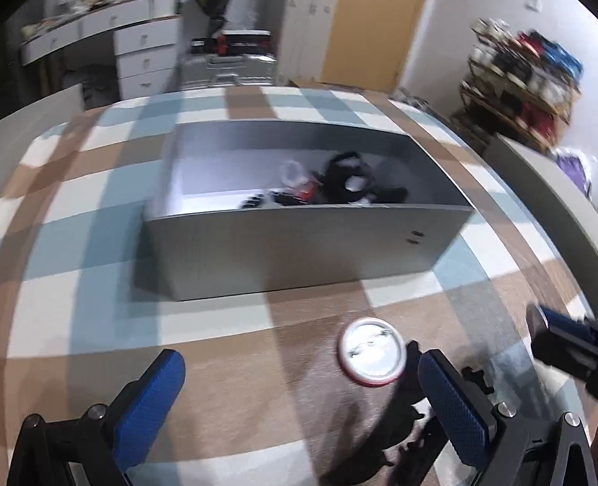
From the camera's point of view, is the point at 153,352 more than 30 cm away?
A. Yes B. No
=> B
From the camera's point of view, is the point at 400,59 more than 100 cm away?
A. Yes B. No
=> A
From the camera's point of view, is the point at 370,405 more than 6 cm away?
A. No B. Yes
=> B
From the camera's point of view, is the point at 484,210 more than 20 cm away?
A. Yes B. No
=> A
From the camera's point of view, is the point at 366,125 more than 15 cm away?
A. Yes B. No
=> A
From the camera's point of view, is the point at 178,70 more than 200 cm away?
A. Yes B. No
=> B
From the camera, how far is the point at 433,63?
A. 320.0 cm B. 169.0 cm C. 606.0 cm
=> B
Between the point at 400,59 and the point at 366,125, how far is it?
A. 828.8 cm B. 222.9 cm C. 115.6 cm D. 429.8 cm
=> B
